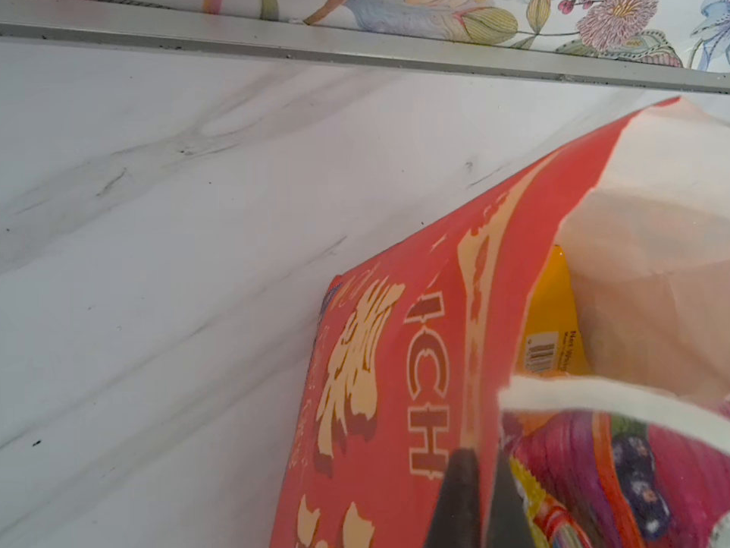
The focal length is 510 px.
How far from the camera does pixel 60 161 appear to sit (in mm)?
325

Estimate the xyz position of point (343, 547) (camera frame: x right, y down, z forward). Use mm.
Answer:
(-3, 60, 137)

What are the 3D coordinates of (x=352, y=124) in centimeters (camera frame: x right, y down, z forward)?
(-0.8, -10.4, 37.7)

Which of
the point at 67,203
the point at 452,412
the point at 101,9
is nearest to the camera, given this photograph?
the point at 452,412

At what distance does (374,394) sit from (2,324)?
246 millimetres

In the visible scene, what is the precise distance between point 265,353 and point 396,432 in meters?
0.23

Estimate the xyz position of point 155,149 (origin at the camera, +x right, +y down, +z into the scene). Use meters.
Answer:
(-0.123, -0.073, 0.339)

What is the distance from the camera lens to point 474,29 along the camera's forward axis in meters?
0.43

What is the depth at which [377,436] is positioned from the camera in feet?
0.41

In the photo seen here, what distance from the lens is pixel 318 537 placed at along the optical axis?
0.525ft

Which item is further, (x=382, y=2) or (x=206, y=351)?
(x=382, y=2)

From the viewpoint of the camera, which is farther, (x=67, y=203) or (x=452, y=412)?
(x=67, y=203)

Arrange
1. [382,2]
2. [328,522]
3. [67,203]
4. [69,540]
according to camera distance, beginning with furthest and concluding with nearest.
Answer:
[382,2] → [67,203] → [69,540] → [328,522]

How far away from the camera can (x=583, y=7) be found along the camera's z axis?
424 mm

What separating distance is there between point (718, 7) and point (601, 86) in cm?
16.1

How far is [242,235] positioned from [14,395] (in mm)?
124

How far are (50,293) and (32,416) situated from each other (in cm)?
5.6

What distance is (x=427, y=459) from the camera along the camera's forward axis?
0.330ft

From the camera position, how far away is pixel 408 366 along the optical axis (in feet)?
0.39

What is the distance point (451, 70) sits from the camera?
42.0cm

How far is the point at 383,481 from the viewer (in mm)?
118

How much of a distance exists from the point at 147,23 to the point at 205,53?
0.04 m
